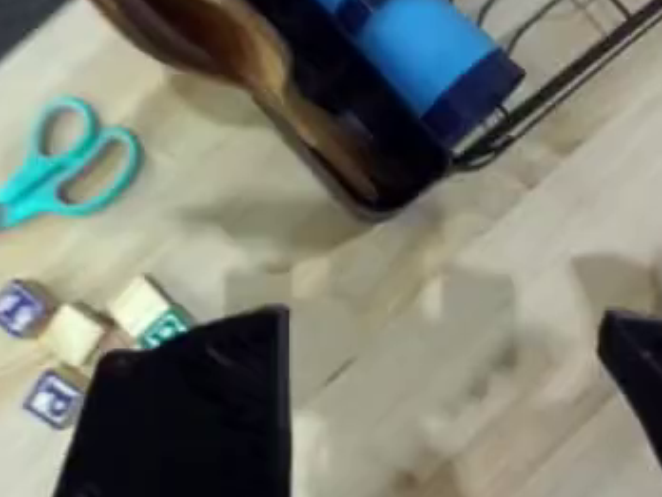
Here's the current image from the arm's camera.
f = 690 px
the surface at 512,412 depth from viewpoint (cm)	47
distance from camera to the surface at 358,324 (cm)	47
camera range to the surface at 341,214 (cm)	48
